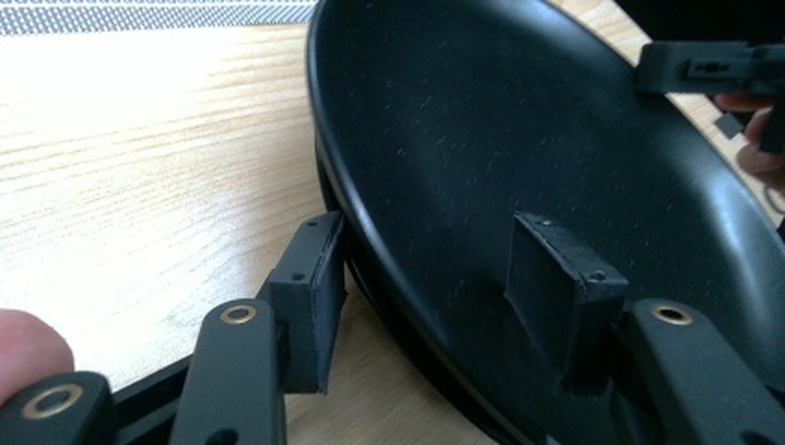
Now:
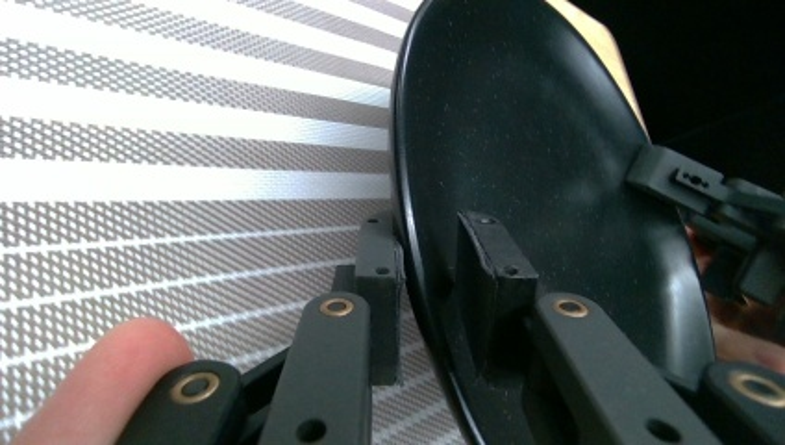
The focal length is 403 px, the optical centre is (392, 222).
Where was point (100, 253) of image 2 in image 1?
out of view
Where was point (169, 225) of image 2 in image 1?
out of view
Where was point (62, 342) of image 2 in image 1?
out of view
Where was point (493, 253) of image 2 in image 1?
on the gripper
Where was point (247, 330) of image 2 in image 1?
out of view
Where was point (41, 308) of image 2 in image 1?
out of view
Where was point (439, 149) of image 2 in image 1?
moved
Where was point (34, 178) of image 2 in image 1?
out of view
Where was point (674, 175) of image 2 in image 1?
moved
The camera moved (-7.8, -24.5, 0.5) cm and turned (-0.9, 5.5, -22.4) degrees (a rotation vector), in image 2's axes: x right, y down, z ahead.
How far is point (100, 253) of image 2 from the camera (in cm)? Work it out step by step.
In image 1: out of view, so can't triangulate
Depth ≈ 10.6 cm
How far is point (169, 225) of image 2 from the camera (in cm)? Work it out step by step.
In image 1: out of view, so can't triangulate
Depth ≈ 11.8 cm
